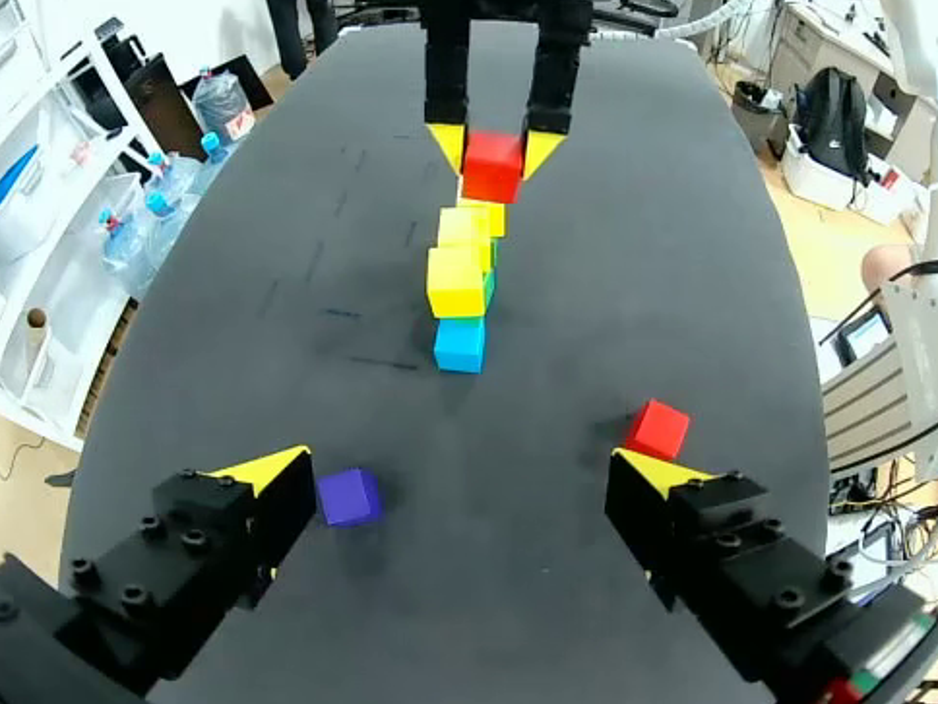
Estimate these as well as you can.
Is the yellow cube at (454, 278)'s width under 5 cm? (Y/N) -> Y
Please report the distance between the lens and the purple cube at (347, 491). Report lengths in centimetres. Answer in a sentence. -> The camera is separated from the purple cube at (347, 491) by 22.4 cm.
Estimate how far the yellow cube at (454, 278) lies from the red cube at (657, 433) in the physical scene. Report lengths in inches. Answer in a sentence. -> In the real scene, the red cube at (657, 433) and the yellow cube at (454, 278) are separated by 6.2 in, point to point.
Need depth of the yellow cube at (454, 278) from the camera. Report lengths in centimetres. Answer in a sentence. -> The camera sees the yellow cube at (454, 278) at a depth of 22.3 cm.
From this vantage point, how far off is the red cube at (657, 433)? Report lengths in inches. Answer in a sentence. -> The red cube at (657, 433) is at a depth of 8.8 in.
